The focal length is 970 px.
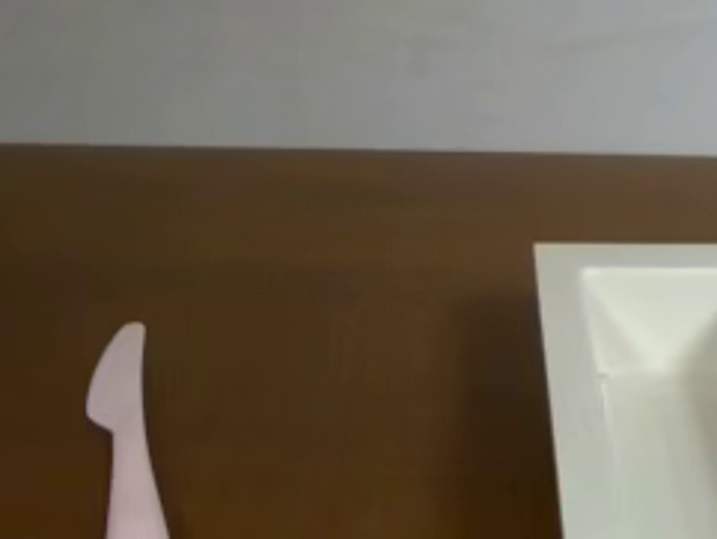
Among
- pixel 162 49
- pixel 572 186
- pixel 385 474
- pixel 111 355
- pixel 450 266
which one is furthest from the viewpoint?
pixel 162 49

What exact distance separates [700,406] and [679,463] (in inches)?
1.51

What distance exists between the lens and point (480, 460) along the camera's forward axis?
364 mm

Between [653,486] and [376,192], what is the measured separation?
0.278m

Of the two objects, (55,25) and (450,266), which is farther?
(55,25)

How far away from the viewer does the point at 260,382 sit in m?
0.420

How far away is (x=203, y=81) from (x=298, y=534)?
0.365 meters

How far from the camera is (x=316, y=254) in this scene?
1.690 feet

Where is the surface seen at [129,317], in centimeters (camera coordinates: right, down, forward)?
(-10.7, 2.3, 47.4)

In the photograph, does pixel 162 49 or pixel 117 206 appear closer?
pixel 117 206

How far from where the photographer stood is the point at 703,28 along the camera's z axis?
558 millimetres

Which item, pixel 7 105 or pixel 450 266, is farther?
pixel 7 105

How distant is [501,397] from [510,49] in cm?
26.8

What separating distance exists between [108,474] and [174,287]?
0.451ft

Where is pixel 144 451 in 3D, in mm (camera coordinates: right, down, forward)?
(-80, 69, 377)

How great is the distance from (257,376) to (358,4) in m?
0.268

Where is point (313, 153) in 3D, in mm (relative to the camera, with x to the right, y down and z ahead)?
(-27, -75, 633)

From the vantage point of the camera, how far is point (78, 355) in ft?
1.464

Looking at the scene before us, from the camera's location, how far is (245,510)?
352mm

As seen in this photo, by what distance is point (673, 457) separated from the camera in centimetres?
36.3

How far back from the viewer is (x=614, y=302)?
39.0 centimetres

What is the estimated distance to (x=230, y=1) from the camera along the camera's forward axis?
23.64 inches

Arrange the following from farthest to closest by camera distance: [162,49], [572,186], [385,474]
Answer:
1. [162,49]
2. [572,186]
3. [385,474]
